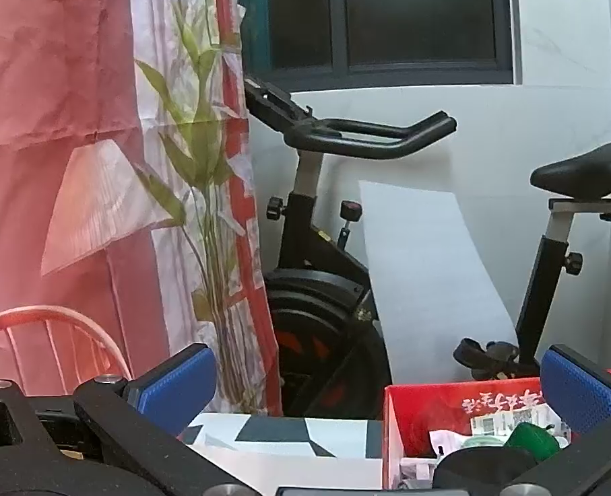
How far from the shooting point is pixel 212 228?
870 millimetres

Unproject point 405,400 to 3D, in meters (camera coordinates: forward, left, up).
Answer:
(0.588, -0.118, -0.188)

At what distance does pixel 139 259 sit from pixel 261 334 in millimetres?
467

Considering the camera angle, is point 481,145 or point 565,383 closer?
point 565,383

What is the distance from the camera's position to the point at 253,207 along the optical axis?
1.044m

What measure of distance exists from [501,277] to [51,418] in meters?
1.391

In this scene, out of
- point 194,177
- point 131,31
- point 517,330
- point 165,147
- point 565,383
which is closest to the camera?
point 565,383

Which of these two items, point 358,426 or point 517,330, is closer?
point 358,426

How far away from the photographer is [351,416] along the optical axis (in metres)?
1.256

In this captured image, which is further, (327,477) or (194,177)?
(194,177)

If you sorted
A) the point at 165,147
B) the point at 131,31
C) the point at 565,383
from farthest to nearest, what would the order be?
1. the point at 165,147
2. the point at 131,31
3. the point at 565,383

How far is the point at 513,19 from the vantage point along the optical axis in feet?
3.936

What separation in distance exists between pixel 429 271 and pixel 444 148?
0.379 meters

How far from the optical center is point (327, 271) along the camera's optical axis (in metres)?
1.190

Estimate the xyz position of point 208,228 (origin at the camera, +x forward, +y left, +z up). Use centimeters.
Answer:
(85.1, 16.6, 3.2)

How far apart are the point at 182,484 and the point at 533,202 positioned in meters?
1.399

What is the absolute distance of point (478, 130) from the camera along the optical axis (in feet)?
4.230

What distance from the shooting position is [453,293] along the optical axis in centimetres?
115.0

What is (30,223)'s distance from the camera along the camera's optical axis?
445mm

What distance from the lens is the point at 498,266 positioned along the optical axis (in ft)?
4.409

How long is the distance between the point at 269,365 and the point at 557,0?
120.3 centimetres

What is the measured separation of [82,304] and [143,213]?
17.2 cm

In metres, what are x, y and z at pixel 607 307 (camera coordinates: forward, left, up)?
(1.298, -0.888, -0.186)
